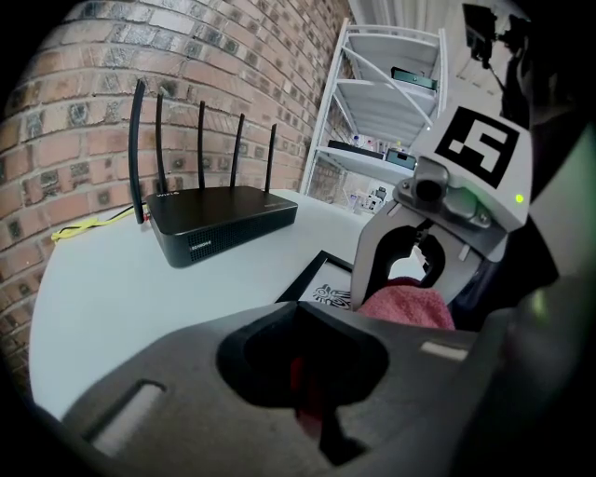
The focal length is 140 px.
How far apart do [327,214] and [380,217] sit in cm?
34.1

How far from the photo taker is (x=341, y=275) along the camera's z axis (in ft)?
0.575

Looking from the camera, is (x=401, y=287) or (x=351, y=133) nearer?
(x=401, y=287)

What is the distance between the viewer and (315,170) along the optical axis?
933 mm

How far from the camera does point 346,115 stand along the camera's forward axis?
3.033ft

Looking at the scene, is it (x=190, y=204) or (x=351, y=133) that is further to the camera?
(x=351, y=133)

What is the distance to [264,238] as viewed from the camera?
229 millimetres

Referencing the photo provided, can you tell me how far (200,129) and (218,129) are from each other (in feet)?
0.473

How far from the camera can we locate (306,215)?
0.391 metres

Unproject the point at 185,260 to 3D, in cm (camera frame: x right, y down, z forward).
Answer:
(-12.0, 2.8, 12.6)

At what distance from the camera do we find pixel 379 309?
7.6cm

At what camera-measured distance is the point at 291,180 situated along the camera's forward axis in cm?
74.9

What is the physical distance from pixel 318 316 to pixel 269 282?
8.0 centimetres

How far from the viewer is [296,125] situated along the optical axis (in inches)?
22.60

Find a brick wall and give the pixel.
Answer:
[94, 84]

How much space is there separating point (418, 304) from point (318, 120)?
34.01 inches

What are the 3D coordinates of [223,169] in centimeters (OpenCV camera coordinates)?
(-23.7, -20.9, 39.6)

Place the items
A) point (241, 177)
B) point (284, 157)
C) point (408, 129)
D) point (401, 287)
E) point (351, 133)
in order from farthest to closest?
point (351, 133) > point (408, 129) > point (284, 157) > point (241, 177) > point (401, 287)
